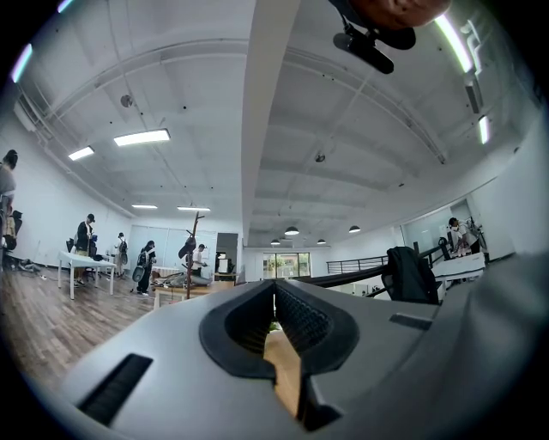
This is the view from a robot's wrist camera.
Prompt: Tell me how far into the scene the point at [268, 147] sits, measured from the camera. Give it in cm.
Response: The estimated depth of the point at [268, 147] from the camera is 278.2 centimetres.

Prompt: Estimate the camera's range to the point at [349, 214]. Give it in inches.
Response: The range from the camera to the point at [349, 214] is 252.4 inches.

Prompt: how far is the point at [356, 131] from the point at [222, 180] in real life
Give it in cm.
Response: The distance separating the point at [222, 180] and the point at [356, 131] is roughly 386.7 centimetres.

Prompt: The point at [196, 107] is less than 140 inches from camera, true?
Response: yes

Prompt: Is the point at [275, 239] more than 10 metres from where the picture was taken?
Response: no

